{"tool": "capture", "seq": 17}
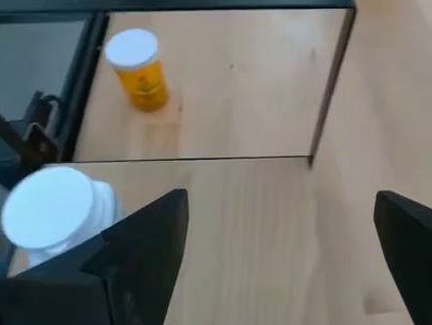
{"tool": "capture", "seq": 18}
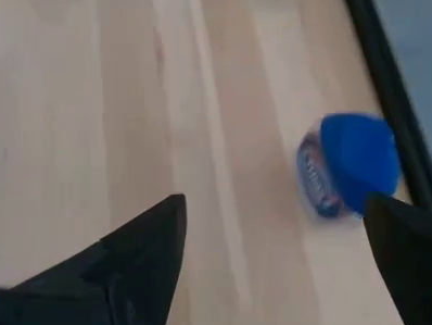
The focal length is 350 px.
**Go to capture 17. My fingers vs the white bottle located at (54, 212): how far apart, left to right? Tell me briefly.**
Estimate: 3.7 inches to the left.

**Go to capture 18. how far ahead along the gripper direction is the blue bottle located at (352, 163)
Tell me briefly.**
4.0 inches forward.

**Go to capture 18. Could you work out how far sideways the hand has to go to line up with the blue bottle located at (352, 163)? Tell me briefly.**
Approximately 2.1 inches to the right.

